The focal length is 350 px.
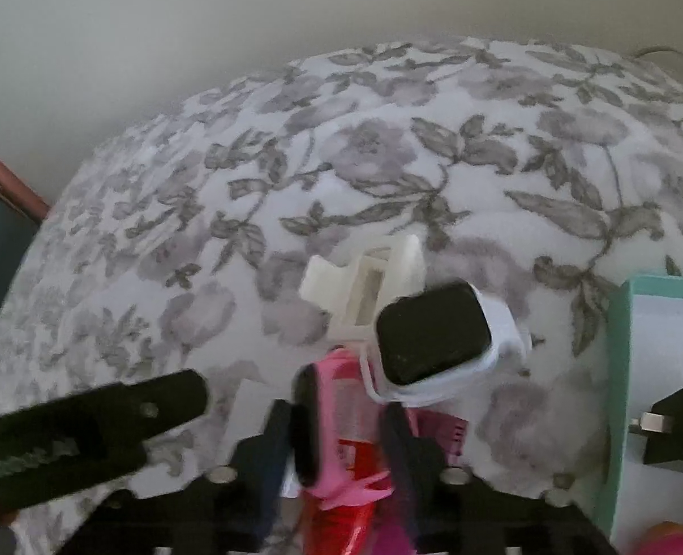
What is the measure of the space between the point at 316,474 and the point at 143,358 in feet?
0.582

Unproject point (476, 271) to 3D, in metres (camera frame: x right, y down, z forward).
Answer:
(0.065, -0.004, 0.159)

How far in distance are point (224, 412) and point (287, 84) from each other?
0.335m

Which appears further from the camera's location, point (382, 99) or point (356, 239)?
point (382, 99)

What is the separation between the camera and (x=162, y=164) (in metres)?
0.360

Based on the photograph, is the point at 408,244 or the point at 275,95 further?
the point at 275,95

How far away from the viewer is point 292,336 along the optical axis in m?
0.177

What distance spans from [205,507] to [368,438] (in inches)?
3.02

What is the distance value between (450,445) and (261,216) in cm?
18.5

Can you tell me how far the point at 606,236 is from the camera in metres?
0.141

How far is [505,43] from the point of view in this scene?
26.0cm

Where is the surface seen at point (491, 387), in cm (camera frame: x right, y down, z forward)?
(6.3, 4.5, 13.1)

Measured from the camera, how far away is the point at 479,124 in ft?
0.686

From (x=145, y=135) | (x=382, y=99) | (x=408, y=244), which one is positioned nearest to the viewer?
(x=408, y=244)

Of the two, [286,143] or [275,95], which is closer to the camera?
[286,143]

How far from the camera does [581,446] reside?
0.104 meters

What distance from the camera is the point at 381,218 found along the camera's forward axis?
195mm

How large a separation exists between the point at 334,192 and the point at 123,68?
547 millimetres

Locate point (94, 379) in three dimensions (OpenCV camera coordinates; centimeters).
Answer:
(-20.0, 7.7, 22.1)

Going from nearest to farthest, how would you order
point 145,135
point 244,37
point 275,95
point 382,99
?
point 382,99 → point 275,95 → point 244,37 → point 145,135

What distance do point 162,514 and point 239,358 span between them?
0.127 m

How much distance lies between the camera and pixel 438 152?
0.679ft

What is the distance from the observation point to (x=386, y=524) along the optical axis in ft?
0.358
